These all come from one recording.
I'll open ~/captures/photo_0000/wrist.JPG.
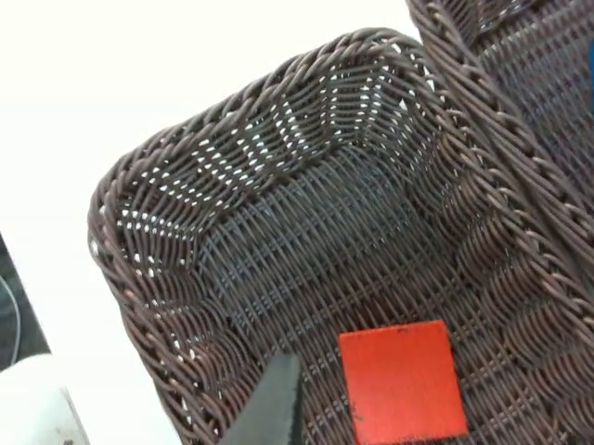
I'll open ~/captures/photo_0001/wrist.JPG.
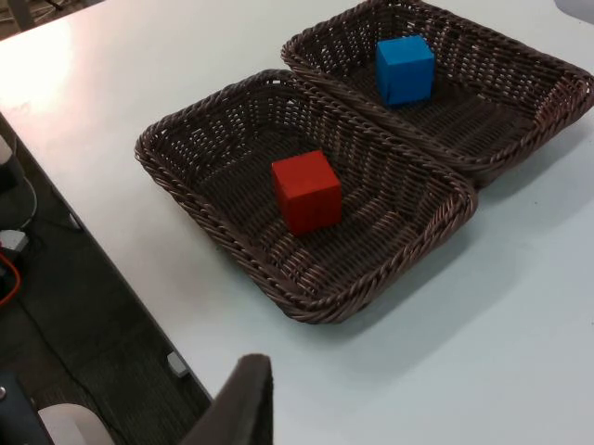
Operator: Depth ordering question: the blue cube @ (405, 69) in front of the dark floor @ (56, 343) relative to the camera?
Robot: yes
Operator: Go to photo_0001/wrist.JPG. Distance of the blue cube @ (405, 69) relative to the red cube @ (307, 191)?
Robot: roughly 8.1 in
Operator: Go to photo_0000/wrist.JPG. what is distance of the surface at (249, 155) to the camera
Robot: roughly 12.1 in
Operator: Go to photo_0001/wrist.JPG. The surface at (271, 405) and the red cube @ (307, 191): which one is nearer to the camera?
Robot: the surface at (271, 405)
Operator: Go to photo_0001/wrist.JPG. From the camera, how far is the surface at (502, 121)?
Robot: roughly 23.3 in
